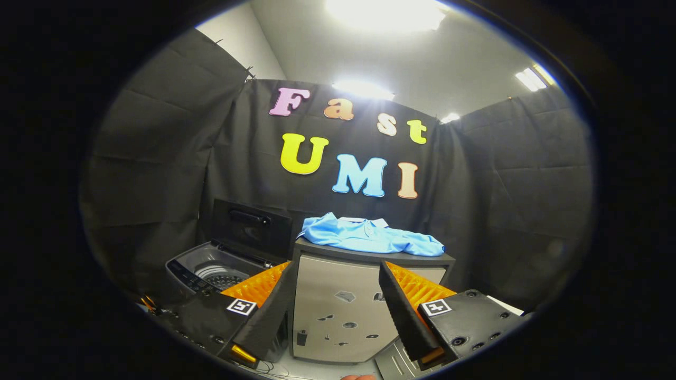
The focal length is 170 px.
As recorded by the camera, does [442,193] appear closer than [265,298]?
No

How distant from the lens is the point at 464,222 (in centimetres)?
88.5

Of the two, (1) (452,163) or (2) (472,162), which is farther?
(1) (452,163)

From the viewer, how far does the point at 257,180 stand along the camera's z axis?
106.3 cm

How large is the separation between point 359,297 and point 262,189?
98.6 centimetres

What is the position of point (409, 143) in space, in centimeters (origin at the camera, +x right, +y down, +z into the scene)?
(52.4, -48.6, 123.4)

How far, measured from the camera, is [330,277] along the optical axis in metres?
0.341

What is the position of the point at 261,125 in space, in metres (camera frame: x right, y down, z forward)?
(-0.587, -0.594, 1.063)

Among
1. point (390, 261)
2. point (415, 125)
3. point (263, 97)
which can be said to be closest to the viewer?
point (390, 261)

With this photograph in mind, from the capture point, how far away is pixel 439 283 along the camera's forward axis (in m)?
0.333

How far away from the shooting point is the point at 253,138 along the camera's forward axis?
3.460ft

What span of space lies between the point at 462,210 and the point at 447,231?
0.641ft

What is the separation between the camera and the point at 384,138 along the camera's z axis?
4.013 ft

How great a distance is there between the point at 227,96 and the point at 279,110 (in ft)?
1.605

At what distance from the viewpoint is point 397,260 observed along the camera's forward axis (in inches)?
13.20

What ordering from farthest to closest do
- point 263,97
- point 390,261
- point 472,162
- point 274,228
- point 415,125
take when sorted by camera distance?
point 415,125
point 263,97
point 472,162
point 274,228
point 390,261

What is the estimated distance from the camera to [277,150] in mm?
1114

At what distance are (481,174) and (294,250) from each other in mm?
1119

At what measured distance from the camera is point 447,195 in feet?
3.519

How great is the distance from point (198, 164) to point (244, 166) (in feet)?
1.112

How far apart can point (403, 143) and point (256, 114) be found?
1159 millimetres

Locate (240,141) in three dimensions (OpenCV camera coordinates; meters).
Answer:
(-0.714, -0.445, 1.006)

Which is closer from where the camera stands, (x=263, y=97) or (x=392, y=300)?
(x=392, y=300)
